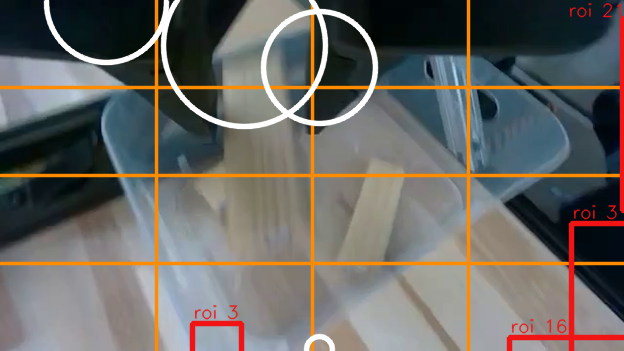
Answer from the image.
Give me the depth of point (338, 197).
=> 22.1cm
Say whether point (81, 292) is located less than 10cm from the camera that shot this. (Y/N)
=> N
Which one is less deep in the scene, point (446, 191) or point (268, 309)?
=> point (268, 309)
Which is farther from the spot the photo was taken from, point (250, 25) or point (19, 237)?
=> point (250, 25)
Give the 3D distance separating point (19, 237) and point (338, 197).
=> 19.4cm
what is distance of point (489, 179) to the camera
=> 23.8cm
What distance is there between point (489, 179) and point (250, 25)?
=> 26.3cm
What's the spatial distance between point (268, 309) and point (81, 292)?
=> 10.4cm
